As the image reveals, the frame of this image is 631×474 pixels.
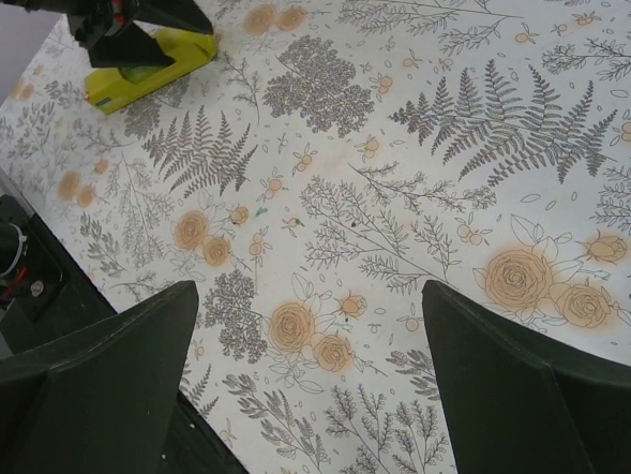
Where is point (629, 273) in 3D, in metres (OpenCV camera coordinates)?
(0.192, 0.023, 0.256)

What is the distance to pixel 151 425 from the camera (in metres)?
0.108

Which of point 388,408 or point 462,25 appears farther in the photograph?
point 462,25

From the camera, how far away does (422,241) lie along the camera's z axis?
1.031 ft

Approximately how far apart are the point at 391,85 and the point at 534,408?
1.078 feet

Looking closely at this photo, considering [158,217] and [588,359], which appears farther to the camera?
[158,217]

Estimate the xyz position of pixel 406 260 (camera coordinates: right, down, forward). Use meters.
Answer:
(0.068, 0.017, 0.316)

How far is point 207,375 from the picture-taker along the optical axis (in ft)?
1.183

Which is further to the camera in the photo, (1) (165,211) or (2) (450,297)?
(1) (165,211)

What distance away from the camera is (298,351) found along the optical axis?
333 mm

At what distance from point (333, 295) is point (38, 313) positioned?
1.178ft

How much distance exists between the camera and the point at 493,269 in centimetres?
28.9

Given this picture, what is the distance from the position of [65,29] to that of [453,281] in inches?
25.98

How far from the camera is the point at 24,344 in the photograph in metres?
0.471

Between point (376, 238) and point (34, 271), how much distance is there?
16.20 inches

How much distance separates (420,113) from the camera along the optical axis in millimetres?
342

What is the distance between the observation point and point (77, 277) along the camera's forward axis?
1.521ft
